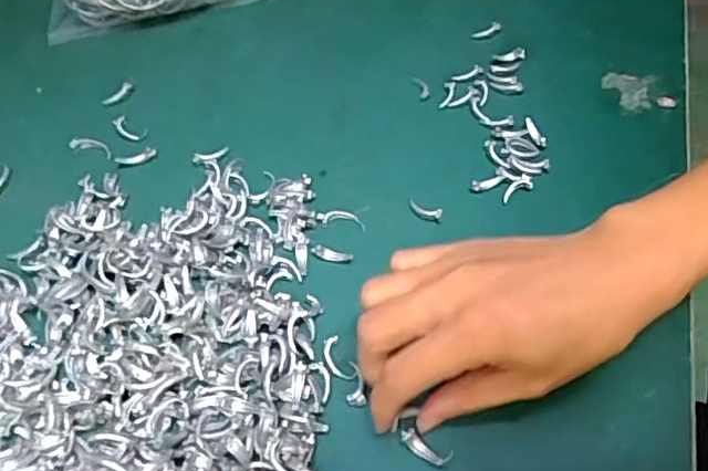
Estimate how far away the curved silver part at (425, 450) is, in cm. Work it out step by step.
Edge pixels: (401, 432), (446, 465)
Physical size ≈ 2.4 cm
Size in pixels = √((446 - 401)² + (465 - 432)²) = 56 px
Focal length ≈ 660 px
Distance = focal length × physical size / size in pixels = 660 × 2.4 / 56 = 28.3 cm
